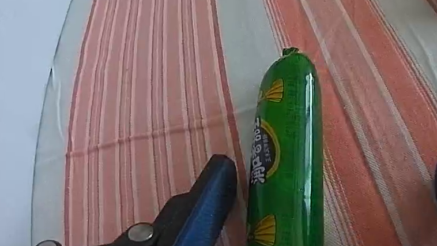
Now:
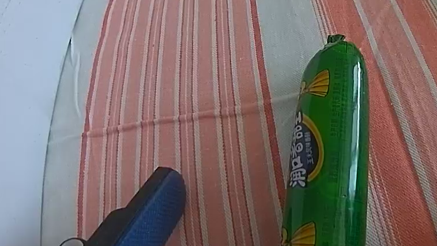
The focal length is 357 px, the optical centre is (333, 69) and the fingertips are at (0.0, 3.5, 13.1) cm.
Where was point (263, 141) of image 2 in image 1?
[228, 149]
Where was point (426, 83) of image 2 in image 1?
[377, 86]
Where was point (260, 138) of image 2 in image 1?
[225, 147]
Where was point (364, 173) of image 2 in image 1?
[319, 169]
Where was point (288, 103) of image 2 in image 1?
[249, 113]
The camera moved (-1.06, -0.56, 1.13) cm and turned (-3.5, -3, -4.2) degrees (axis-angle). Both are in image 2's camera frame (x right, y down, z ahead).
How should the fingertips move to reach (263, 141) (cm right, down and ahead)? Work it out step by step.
Same point in image 1: (228, 149)
Lens distortion: too large to triangulate
Depth: about 12.2 cm
Right of the camera = (x - centre x) * depth / focal length = (263 - 333) * 12.2 / 357 = -2.4 cm
Down from the camera = (y - centre y) * depth / focal length = (141 - 69) * 12.2 / 357 = 2.5 cm
From the fingertips = (right, down, depth) - fingertips = (-2.4, 2.5, 12.2) - (0.0, 3.5, 13.1) = (-2.4, -1.0, -0.9) cm
Between the fingers? maybe
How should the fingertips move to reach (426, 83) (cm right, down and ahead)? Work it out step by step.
Same point in image 1: (377, 86)
Lens distortion: small
With the camera's turn undone = (377, 86) rotated by (3.5, 3, 4.2) degrees = (395, 68)
Disparity in x = 395 - 426 = -31 px
Pixels from centre = 395 - 333 = 62 px
Depth = (focal length * move right - pixels from centre * move ahead) / disparity = (357 * (-1.06) - 62 * 1.13) / (-31) = (-378.42 - 70.06) / (-31) = -448.48 / (-31) = 14.5 cm
Right of the camera = (x - centre x) * depth / focal length = (426 - 333) * 14.5 / 357 = 3.8 cm
Down from the camera = (y - centre y) * depth / focal length = (83 - 69) * 14.5 / 357 = 0.6 cm
From the fingertips = (right, down, depth) - fingertips = (3.8, 0.6, 14.5) - (0.0, 3.5, 13.1) = (3.8, -2.9, 1.4) cm
Between the fingers? no
